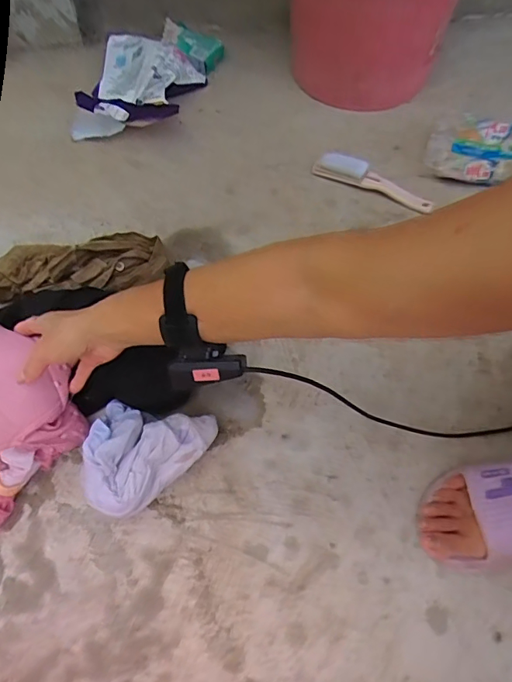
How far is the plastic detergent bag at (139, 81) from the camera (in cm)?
85.4
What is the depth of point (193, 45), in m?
0.91
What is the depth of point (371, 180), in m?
0.79
